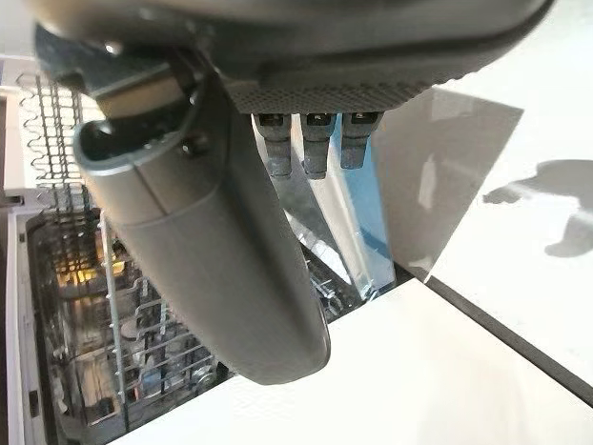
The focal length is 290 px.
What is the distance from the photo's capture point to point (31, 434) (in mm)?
273

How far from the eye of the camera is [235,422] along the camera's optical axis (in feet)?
1.143

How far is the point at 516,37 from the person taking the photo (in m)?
0.063

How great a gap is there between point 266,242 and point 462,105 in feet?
2.096

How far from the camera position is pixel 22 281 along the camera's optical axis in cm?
44.2

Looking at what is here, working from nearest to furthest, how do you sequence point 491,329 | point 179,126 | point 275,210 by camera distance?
point 179,126, point 275,210, point 491,329

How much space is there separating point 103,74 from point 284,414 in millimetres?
429

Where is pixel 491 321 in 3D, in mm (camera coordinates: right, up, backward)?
(394, -201, -589)

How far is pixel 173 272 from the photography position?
2.42 inches

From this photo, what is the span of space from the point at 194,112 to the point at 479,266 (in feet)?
2.216

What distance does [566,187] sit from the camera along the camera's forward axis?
0.464 m

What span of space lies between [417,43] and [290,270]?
58 millimetres

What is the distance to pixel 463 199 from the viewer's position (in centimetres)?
59.7

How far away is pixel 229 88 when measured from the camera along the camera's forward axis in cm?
7.2

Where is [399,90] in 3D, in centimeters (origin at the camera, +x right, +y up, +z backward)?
(2.7, 3.5, -7.9)

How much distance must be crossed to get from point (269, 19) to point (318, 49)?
0.012 meters

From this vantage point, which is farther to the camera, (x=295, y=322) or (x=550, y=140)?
(x=550, y=140)

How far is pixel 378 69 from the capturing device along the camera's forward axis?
0.225 ft

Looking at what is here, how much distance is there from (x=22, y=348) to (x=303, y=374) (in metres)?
0.434

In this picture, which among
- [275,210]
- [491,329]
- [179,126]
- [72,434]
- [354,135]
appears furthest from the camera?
[491,329]

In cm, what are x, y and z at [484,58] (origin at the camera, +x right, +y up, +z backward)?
(4.3, 3.7, -6.8)

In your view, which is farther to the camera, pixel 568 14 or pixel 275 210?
pixel 568 14

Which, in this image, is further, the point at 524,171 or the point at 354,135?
the point at 524,171
